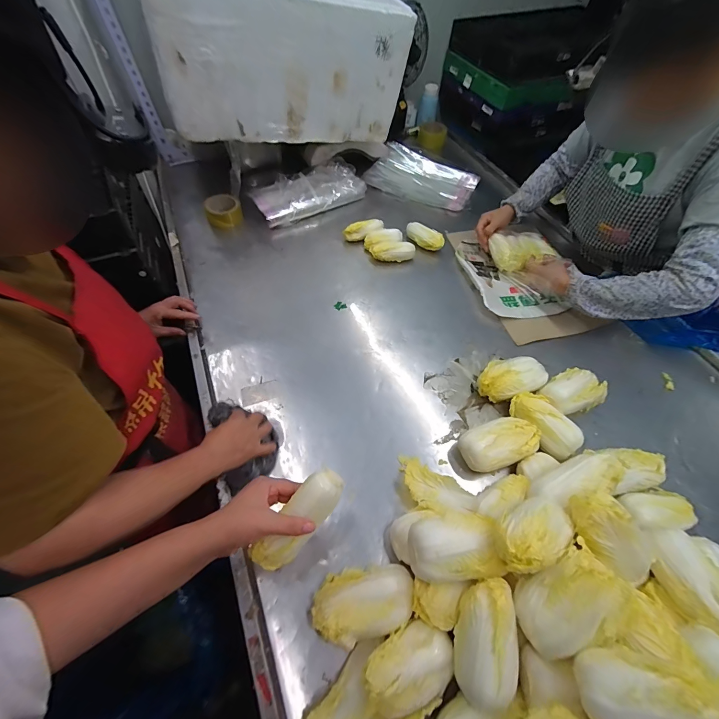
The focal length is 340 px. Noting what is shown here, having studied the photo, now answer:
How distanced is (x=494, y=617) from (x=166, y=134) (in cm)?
150.2

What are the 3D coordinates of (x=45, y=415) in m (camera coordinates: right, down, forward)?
(-0.292, 0.052, 0.318)

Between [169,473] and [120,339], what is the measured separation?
20.3cm

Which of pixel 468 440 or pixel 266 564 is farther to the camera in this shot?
pixel 468 440

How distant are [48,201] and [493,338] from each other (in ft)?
2.771

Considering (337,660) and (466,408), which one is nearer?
(337,660)

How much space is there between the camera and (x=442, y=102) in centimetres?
144.1

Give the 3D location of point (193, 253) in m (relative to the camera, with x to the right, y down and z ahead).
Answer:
(-0.448, -0.284, 0.920)

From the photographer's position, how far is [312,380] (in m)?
0.720

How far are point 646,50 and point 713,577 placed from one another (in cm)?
79.5

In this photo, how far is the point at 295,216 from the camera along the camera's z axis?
101.6cm

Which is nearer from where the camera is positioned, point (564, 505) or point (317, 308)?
point (564, 505)

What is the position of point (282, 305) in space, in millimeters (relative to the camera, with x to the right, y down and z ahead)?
(-195, -137, 866)

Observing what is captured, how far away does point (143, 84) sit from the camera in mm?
1004

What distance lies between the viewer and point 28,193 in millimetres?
448

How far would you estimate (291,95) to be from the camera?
0.850 m

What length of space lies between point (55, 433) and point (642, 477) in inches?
32.20

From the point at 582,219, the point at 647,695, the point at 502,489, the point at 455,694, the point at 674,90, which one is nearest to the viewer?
the point at 647,695

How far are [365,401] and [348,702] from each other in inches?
17.42

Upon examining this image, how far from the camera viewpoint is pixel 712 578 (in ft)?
1.499

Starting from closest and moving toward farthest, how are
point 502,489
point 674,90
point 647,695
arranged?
point 647,695 < point 502,489 < point 674,90

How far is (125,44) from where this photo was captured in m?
0.909

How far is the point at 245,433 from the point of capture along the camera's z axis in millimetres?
570
